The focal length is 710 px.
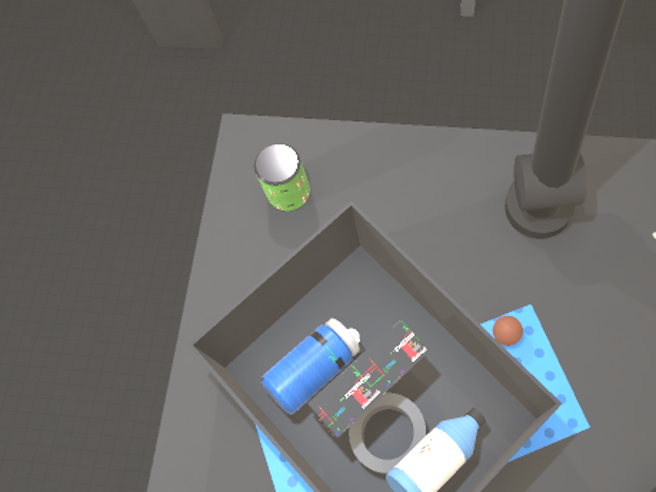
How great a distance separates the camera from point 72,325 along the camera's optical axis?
194.1 centimetres

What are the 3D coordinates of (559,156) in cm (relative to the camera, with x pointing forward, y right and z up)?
(95.2, 32.0, 12.3)

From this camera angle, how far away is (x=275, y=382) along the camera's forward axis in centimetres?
101.4

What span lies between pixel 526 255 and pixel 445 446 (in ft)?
1.165

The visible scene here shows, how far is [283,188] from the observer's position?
44.41 inches

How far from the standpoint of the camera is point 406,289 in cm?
113.2

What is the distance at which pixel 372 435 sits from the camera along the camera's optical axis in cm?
106.9

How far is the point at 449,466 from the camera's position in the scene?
0.951m

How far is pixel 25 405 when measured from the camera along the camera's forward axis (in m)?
1.882

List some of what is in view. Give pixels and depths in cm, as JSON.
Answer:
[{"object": "can", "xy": [282, 176], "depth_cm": 111.7}, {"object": "ball", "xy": [508, 331], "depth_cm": 105.3}, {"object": "box", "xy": [368, 378], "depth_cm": 95.3}]

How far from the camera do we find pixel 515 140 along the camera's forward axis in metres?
1.210

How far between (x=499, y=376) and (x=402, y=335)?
0.612 ft

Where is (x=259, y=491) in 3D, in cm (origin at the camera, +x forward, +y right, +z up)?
(106.6, -9.8, -36.0)
